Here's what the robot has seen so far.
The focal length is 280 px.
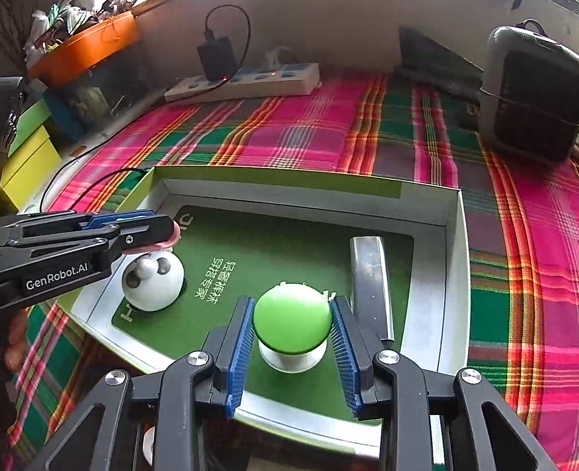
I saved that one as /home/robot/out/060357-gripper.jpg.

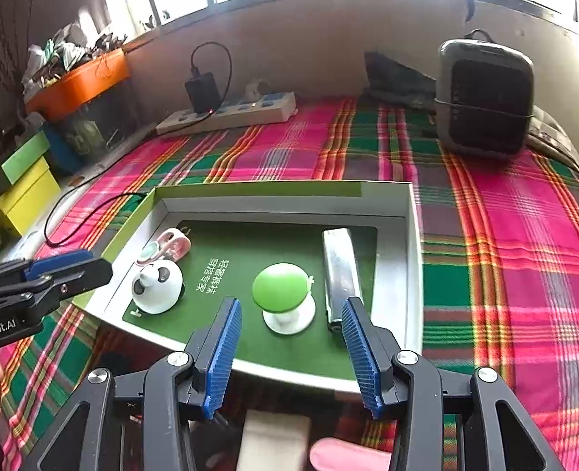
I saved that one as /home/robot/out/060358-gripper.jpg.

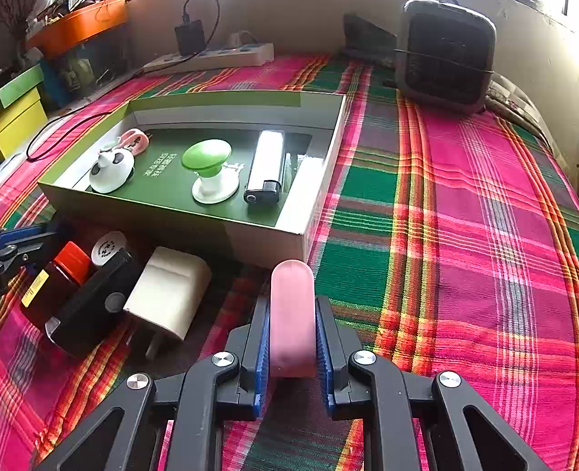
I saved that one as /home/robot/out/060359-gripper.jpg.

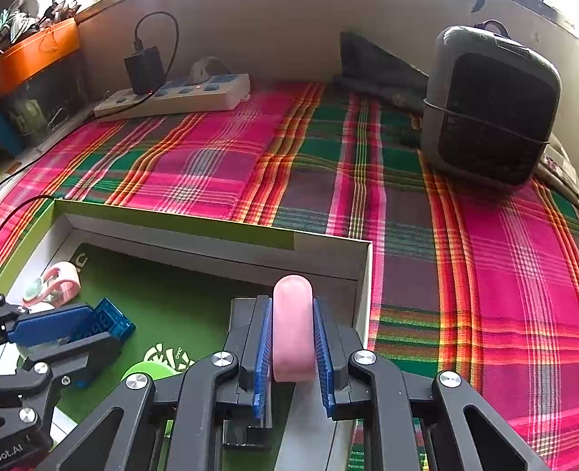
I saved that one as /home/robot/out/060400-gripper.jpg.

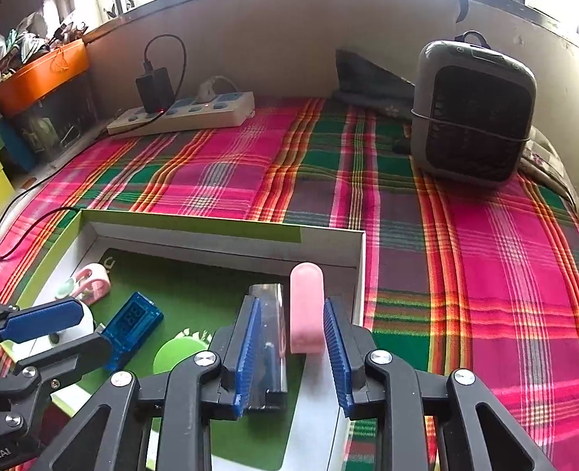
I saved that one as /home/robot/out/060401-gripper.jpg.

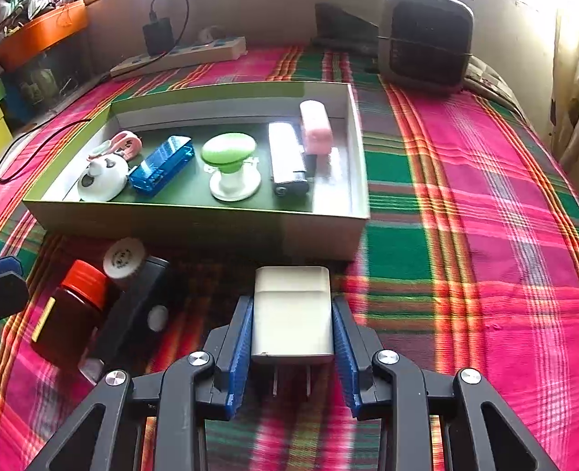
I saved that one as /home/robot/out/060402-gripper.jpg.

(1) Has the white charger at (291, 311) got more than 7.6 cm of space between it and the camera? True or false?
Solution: True
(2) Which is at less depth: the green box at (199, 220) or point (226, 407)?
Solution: Point (226, 407) is closest.
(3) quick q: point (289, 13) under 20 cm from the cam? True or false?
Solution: False
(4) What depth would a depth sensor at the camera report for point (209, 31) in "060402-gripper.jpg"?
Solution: Around 38.4 cm.
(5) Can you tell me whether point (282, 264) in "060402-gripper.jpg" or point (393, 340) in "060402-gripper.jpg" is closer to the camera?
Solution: Point (393, 340) in "060402-gripper.jpg" is closer.
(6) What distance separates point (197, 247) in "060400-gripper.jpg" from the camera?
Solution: It's roughly 15.9 cm from the lens.
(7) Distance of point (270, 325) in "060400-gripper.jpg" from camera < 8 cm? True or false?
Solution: False
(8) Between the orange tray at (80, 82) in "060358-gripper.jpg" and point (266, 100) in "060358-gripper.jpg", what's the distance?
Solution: Around 38.4 cm, point to point.
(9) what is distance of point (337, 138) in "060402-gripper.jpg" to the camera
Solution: Estimated at 21.0 cm.
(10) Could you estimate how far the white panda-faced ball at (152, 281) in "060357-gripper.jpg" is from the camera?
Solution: 16.3 cm from the camera.
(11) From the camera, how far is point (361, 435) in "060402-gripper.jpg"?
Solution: Around 9.2 cm.
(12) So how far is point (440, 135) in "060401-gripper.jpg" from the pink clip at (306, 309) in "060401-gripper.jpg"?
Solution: 18.9 cm or so.
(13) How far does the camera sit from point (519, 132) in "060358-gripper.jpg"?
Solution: It's roughly 21.2 cm from the lens.
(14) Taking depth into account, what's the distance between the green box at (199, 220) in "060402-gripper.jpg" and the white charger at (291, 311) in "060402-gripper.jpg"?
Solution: 6.2 cm
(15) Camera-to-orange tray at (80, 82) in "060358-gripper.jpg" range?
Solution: Maybe 36.9 cm.
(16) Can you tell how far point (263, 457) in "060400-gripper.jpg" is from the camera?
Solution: Somewhere near 9.6 cm.
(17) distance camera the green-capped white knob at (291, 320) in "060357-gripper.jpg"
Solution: Around 10.6 cm.
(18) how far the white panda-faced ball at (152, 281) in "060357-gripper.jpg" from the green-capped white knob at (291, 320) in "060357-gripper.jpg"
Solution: Looks like 10.5 cm.
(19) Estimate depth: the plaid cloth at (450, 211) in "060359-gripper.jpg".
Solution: That's 16.9 cm.
